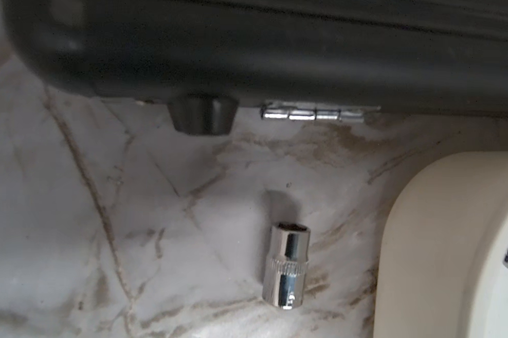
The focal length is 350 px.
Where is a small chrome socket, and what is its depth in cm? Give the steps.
Position in the image: (286, 266)
Endpoints: (281, 308), (290, 223)
Apparent size = √((290 - 281)² + (308 - 223)²) = 85 px
Real size ≈ 3.1 cm
Distance = focal length × real size / apparent size = 350 × 3.1 / 85 = 12.8 cm
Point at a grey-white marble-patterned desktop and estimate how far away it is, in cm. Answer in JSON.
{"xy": [5, 266], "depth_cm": 11.6}
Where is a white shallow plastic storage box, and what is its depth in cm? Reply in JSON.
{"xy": [423, 266], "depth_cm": 11.8}
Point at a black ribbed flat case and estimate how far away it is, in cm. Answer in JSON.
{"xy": [380, 0], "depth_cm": 7.5}
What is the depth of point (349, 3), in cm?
7.2
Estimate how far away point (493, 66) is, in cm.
8.8
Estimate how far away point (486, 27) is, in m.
0.085
